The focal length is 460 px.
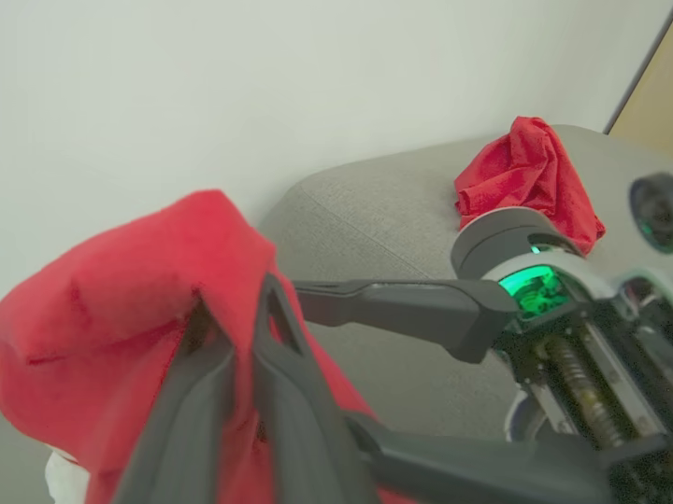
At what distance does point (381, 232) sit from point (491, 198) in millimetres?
133

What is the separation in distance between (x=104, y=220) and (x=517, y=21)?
0.837 meters

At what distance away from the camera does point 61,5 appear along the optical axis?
36.6 cm

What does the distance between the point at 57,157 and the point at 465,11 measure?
0.687 m

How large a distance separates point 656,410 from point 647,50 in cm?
172.8

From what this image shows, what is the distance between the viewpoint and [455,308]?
14.4 cm

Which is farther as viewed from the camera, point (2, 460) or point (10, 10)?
point (2, 460)

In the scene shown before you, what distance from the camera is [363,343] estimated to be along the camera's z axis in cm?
60.0

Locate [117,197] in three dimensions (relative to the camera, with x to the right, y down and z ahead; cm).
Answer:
(-27.0, -6.7, 53.1)

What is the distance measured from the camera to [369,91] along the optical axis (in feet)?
2.446

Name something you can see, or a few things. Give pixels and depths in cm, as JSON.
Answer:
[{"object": "grey seat", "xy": [382, 205], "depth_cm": 62.1}]

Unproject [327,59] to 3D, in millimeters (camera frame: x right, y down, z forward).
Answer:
(-12, -274, 644)

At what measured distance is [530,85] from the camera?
111.4 cm

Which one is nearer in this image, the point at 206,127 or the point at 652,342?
the point at 652,342

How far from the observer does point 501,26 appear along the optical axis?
0.887m

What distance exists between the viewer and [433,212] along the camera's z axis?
619mm

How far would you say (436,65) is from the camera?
82.4 cm

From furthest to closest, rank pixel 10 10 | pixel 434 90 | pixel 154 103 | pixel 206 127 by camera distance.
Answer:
pixel 434 90
pixel 206 127
pixel 154 103
pixel 10 10
